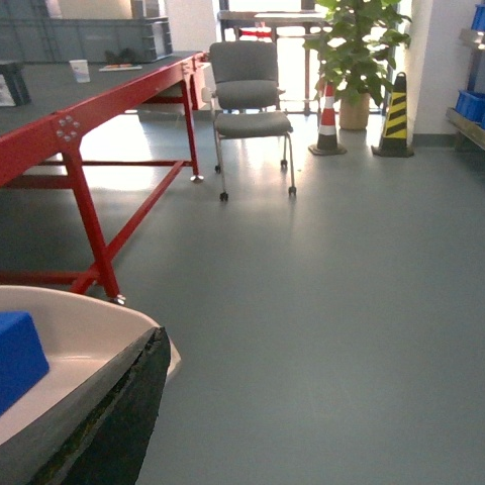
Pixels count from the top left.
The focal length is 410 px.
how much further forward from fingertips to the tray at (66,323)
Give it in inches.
Something like 5 in.

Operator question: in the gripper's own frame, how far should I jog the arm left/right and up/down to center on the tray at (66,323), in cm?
It's 17 cm to the left and 11 cm down in the gripper's frame.

